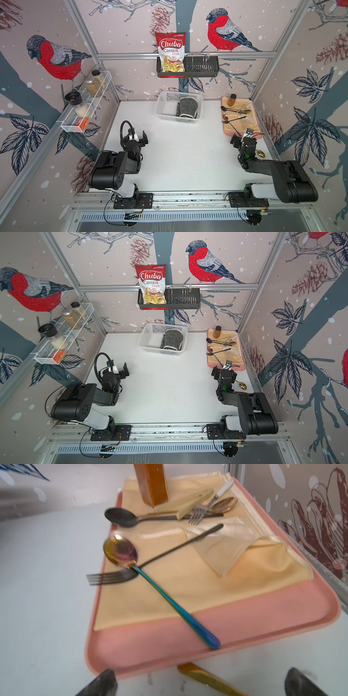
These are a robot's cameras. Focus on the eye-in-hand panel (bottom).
what's the side-to-side gap from the fingers to the pink tray at (244, 626)
Use a full sentence.
Answer:
Laterally, the pink tray at (244, 626) lies away from the gripper tips by 5.0 centimeters to the right.
Is the gripper to the left of the gold spoon at (230, 690) in the image? Yes or no?
Answer:
Yes
What forward distance along the tool axis separates the fingertips from the pink tray at (244, 626)? Use a full sentence.
Answer:
The fingertips would come level with the pink tray at (244, 626) after a forward move of 8.4 centimeters.
